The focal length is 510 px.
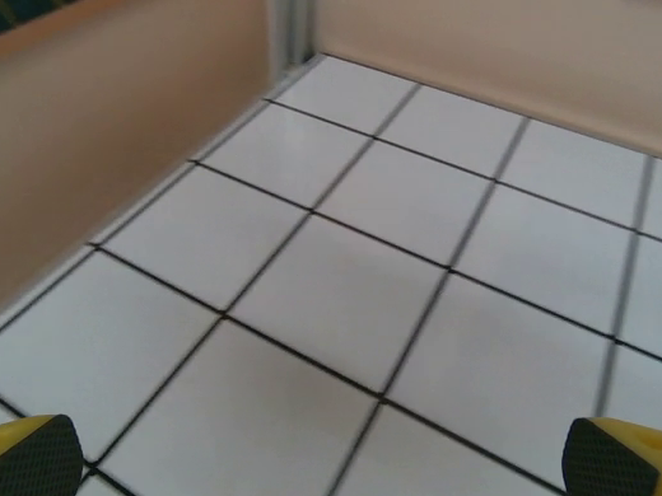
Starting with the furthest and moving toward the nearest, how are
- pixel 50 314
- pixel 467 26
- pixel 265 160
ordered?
pixel 467 26, pixel 265 160, pixel 50 314

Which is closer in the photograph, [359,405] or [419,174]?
[359,405]

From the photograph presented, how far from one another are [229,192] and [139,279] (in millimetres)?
92

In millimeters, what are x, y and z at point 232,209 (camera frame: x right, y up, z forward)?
(-68, 27, 347)

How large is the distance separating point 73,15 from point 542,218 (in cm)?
33.1

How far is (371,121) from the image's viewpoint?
427mm

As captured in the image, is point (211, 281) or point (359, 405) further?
point (211, 281)

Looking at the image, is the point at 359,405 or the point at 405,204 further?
the point at 405,204

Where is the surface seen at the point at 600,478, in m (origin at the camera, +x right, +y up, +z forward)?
(0.045, -0.039, 0.084)

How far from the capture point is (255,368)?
265 millimetres

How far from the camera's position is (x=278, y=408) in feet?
0.824

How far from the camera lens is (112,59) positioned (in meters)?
0.332

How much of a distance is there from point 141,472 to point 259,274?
128mm

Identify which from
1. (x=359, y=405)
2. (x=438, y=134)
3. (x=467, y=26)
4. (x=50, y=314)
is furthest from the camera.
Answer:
(x=467, y=26)

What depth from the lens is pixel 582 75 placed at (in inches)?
16.79

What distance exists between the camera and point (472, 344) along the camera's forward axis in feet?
0.929

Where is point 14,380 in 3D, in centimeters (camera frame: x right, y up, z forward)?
(-16.4, -6.9, 25.3)

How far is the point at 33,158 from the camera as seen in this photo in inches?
11.84

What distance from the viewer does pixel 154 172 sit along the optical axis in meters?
0.389

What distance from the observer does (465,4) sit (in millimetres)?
435

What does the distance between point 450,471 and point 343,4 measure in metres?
0.423

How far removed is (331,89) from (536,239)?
8.90 inches

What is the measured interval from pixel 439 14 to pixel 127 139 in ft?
0.948
